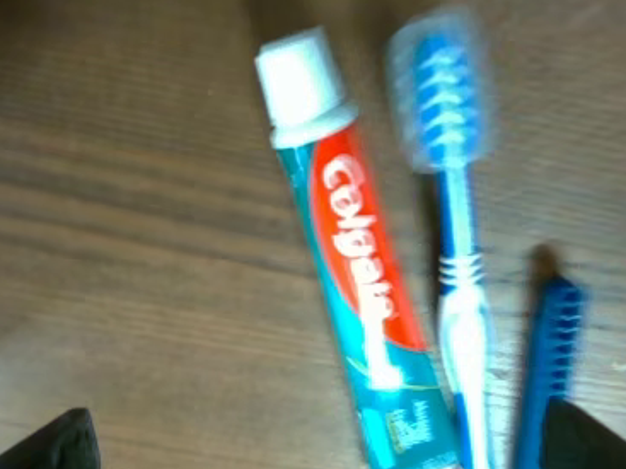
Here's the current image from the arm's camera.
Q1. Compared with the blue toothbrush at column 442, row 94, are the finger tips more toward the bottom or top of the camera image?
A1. Bottom

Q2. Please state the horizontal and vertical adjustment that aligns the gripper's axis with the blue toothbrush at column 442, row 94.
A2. 3.4 cm to the right, then 4.7 cm up

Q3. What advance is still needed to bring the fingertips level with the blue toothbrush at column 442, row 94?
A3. About 6.1 cm

